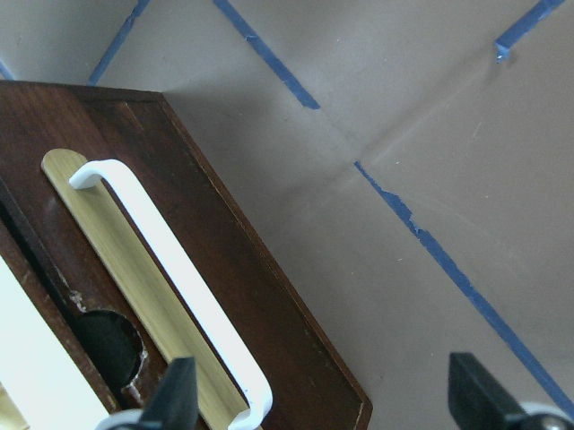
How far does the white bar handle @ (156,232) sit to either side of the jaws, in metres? left: 0.080
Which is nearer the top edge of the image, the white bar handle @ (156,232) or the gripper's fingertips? the white bar handle @ (156,232)
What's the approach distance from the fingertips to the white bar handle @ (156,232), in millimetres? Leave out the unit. 58
